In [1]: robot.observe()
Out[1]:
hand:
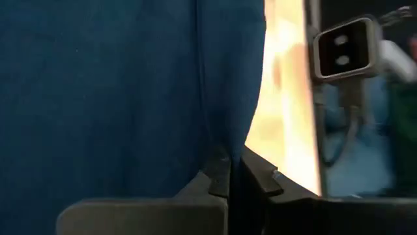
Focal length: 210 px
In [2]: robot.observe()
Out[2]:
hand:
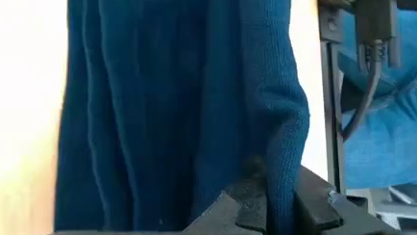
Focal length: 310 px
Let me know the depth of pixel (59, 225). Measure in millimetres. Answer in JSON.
{"estimate_mm": 106}

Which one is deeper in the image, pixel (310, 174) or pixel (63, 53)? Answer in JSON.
{"estimate": "pixel (63, 53)"}

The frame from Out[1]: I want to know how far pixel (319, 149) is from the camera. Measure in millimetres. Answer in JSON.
{"estimate_mm": 199}

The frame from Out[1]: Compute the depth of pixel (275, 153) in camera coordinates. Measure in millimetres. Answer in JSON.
{"estimate_mm": 163}

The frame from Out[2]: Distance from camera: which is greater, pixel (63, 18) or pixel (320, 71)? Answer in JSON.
{"estimate": "pixel (320, 71)"}

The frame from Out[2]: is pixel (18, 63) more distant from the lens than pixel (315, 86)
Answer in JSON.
{"estimate": false}

